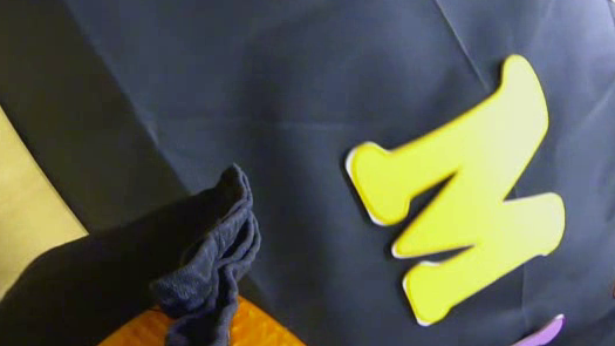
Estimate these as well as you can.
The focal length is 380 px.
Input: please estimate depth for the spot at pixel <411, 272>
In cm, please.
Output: 48.8
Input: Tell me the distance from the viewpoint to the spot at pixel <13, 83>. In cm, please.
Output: 33.9
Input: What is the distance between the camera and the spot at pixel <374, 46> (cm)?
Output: 37.8
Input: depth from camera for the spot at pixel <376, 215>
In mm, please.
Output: 449
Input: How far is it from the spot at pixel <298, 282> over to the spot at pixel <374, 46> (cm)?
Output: 33.1
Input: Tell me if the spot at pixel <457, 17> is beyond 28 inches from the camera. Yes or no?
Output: no
